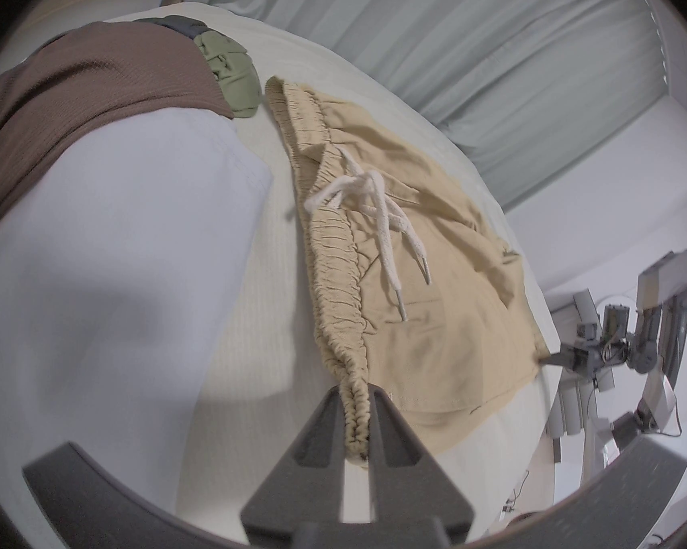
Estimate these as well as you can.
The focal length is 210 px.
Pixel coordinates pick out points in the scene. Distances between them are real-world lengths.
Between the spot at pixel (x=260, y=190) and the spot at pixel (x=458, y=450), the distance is 232 mm.
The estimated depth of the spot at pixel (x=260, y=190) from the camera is 116 mm.
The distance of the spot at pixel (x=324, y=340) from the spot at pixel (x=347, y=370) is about 19 mm.
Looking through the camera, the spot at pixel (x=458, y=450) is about 115 mm away.
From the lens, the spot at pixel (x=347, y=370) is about 85 mm away.
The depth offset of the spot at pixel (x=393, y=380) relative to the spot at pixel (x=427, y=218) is -106 mm.
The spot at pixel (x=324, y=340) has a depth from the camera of 97 mm.
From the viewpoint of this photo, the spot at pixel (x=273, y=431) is 73 mm away.
